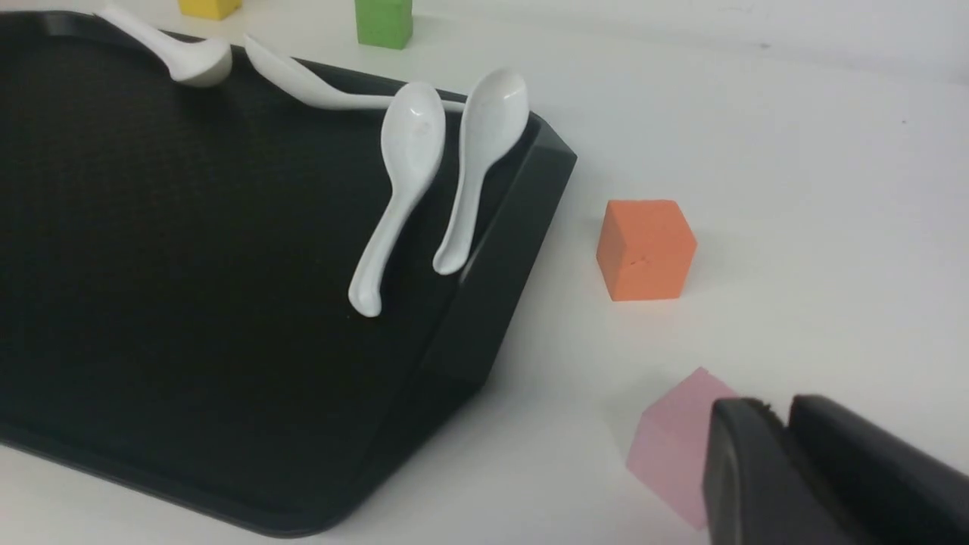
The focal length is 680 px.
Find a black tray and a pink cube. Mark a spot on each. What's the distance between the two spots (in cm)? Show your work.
Black tray: pixel (203, 381), depth ≈ 27.8 cm
Pink cube: pixel (668, 453), depth ≈ 24.0 cm
Gap in the image plane ≈ 17.9 cm
Depth gap = 27.8 − 24.0 = 3.8 cm
Total distance = √(gap in the image plane² + depth gap²) = √(17.9² + 3.8²) = 18.3 cm
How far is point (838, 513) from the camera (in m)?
0.088
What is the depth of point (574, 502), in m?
0.251
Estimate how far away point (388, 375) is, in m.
0.286
